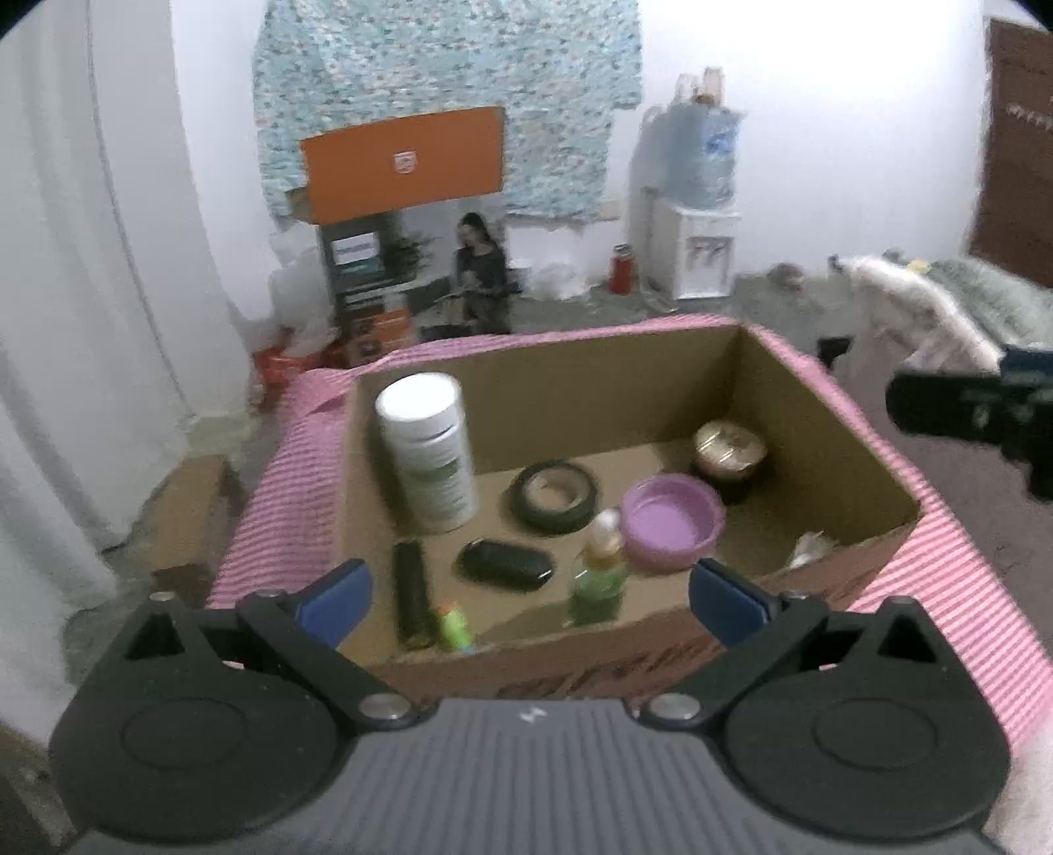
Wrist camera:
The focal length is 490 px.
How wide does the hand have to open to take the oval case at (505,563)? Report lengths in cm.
3

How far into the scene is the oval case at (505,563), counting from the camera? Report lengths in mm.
309

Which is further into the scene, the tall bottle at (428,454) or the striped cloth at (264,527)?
striped cloth

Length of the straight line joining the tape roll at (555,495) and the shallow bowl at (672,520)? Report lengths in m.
0.09

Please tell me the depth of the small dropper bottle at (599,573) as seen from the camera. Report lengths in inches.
10

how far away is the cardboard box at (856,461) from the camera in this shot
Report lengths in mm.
255

